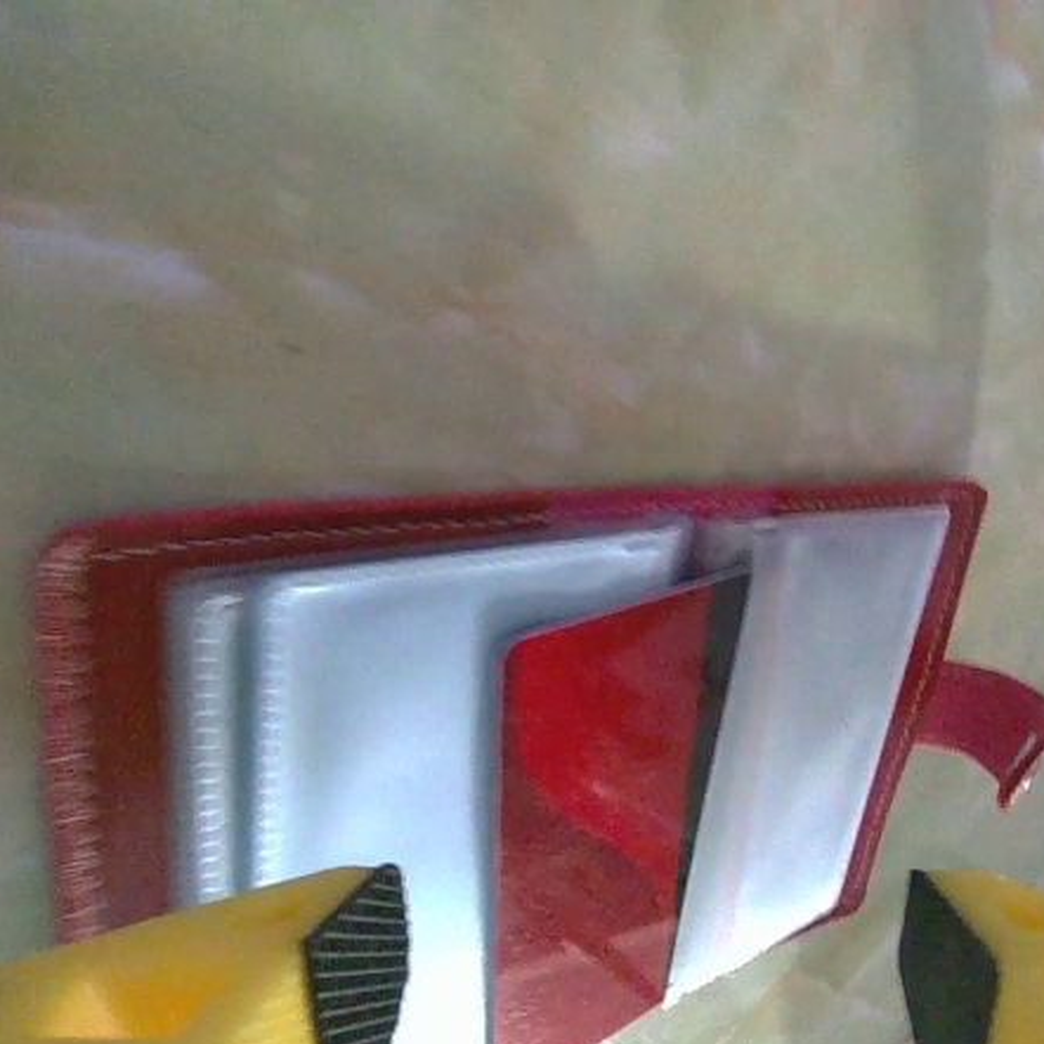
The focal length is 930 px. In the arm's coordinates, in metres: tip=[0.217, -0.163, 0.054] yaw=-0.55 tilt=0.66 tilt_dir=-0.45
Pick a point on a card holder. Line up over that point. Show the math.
Card holder: pixel (109, 709)
Where the gripper would land: (493, 707)
Error right in the picture: about -0.041 m
Error up in the picture: about 0.013 m
Picture right, in the arm's axes = (cos(yaw), sin(yaw)) = (cos(-0.55), sin(-0.55)) = (0.853, -0.523)
Picture up, in the arm's axes = (-sin(yaw), cos(yaw)) = (0.523, 0.853)
Move = error right * picture right + error up * picture up = -0.041 * (0.853, -0.523) + 0.013 * (0.523, 0.853) = (-0.028, 0.033) m
New position = tip + move = (0.217, -0.163) + (-0.028, 0.033) = (0.189, -0.130) m
Distance to move = sqrt((-0.028)^2 + 0.033^2) = 0.043 m
Lined up to begin with (within 0.02 m)? 0.043 >= 0.02, so no
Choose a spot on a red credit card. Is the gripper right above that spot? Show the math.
Red credit card: pixel (594, 806)
Where the gripper would land: (493, 707)
Error right in the picture: about 0.015 m
Error up in the picture: about -0.024 m
Picture right, in the arm's axes = (cos(yaw), sin(yaw)) = (cos(-0.55), sin(-0.55)) = (0.853, -0.523)
Picture up, in the arm's axes = (-sin(yaw), cos(yaw)) = (0.523, 0.853)
Move = error right * picture right + error up * picture up = 0.015 * (0.853, -0.523) + (-0.024) * (0.523, 0.853) = (0.000, -0.028) m
New position = tip + move = (0.217, -0.163) + (0.000, -0.028) = (0.217, -0.191) m
Distance to move = sqrt(0.000^2 + (-0.028)^2) = 0.028 m
Lined up (within 0.02 m)? 0.028 >= 0.02, so no
